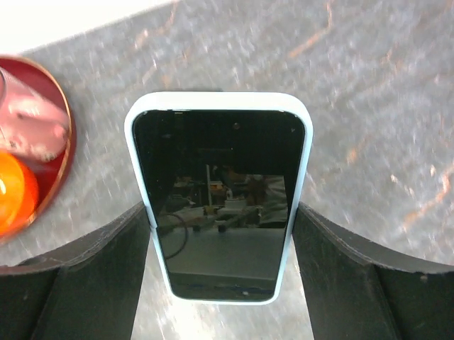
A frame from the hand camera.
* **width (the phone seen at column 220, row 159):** 7.5 centimeters
